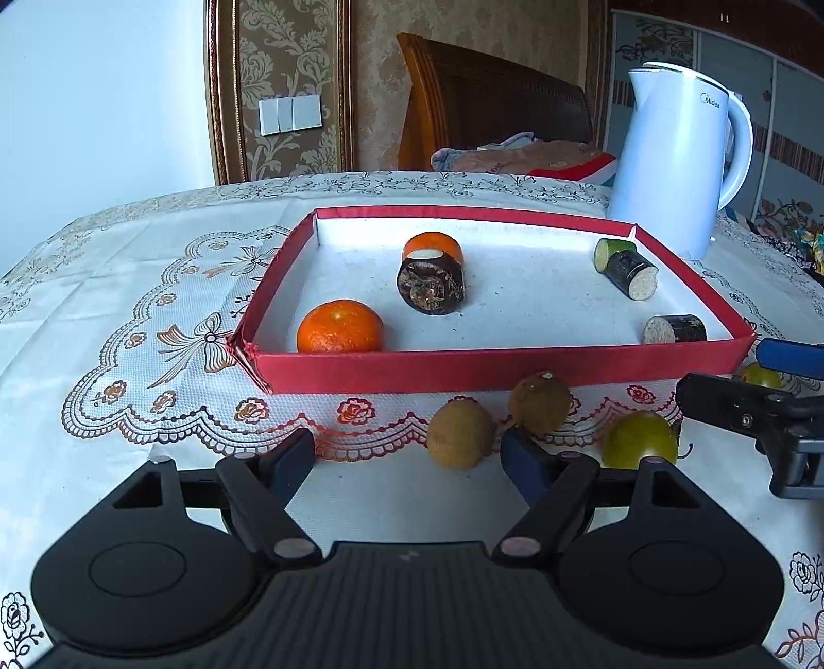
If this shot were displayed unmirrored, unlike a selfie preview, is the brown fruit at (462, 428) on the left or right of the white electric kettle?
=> left
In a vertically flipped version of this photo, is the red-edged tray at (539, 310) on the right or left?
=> right
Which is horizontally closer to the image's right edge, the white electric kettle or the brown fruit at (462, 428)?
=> the white electric kettle
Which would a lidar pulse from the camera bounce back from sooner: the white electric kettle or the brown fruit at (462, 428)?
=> the brown fruit
